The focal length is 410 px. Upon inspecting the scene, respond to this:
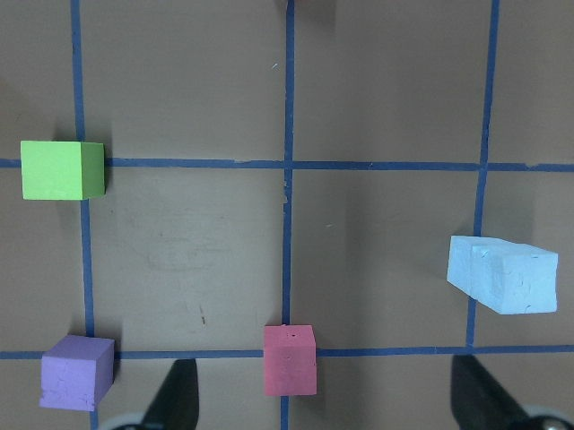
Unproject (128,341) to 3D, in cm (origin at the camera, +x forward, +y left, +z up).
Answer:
(52.7, 20.6, -16.2)

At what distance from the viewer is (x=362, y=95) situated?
0.497 metres

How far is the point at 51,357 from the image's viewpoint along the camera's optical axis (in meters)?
0.468

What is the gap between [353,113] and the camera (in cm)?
49.9

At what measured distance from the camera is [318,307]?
1.741ft

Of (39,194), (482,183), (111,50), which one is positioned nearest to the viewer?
(39,194)

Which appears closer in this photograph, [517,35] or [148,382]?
[517,35]

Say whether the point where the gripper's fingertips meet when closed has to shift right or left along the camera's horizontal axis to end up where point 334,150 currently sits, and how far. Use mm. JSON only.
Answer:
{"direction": "right", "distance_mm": 41}

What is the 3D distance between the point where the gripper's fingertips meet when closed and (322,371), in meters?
0.409

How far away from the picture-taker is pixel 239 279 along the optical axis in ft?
1.713

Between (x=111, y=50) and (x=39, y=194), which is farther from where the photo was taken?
(x=111, y=50)

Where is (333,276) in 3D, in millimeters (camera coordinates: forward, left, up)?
(525, -54, -79)

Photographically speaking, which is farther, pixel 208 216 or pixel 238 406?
pixel 238 406

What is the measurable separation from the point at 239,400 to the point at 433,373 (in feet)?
0.846

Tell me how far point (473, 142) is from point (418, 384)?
1.051 feet

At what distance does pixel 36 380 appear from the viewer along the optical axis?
524mm

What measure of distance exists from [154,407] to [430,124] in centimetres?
47.0

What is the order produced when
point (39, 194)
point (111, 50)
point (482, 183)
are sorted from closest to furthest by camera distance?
point (39, 194), point (111, 50), point (482, 183)

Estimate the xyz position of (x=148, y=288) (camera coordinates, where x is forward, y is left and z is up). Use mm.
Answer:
(519, 178, -94)

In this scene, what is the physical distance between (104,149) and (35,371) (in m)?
0.296

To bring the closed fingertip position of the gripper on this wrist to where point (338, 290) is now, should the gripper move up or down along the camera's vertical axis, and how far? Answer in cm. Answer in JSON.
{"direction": "down", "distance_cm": 3.9}

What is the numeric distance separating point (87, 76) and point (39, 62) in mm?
56

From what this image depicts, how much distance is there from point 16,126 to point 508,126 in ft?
1.939

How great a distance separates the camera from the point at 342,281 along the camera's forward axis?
52.7 centimetres

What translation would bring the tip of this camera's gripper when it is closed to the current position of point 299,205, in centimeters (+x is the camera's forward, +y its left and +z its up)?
(35.1, 0.2, 6.9)

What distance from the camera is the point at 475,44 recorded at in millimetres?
493

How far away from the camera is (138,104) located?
49.0 centimetres
